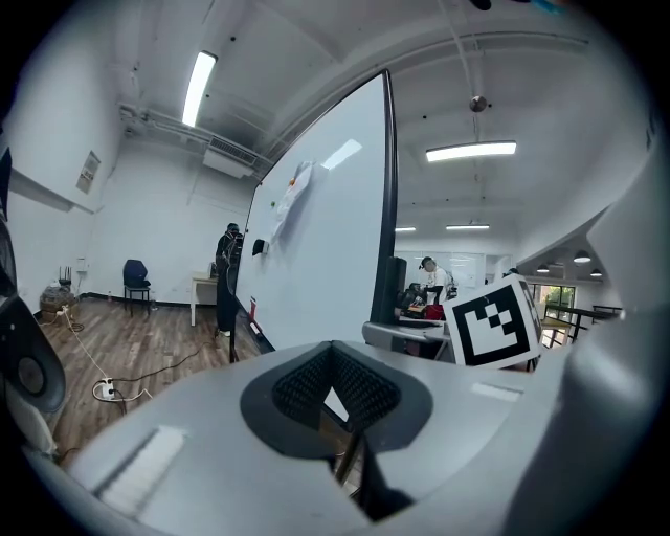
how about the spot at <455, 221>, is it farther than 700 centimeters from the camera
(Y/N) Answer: N
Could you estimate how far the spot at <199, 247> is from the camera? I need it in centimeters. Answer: 242.0 centimeters
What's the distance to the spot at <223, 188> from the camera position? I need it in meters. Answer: 2.626 meters
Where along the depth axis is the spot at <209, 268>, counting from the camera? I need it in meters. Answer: 1.971 meters
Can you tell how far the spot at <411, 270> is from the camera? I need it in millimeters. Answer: 5120 millimeters
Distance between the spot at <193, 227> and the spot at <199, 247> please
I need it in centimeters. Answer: 38.9 centimeters
